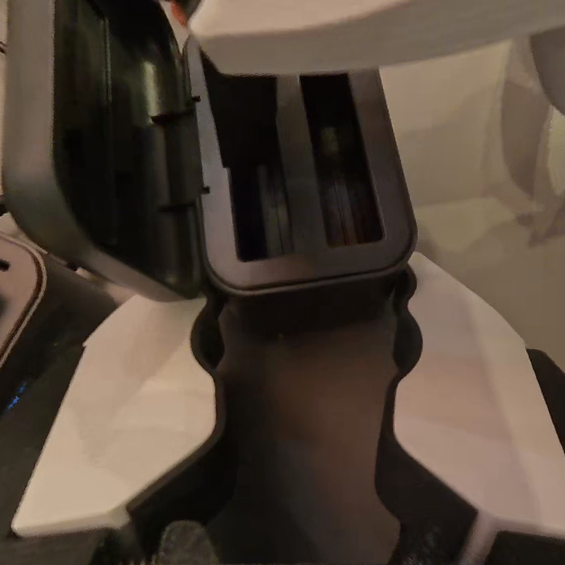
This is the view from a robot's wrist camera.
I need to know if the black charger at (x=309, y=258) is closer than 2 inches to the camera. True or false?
false
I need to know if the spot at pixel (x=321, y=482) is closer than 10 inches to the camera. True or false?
true
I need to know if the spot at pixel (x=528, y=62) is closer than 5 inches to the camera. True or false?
false
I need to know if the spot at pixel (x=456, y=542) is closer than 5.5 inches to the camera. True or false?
true
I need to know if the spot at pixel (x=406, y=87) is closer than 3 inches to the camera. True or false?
false
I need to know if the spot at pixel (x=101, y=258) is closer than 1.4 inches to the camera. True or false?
false
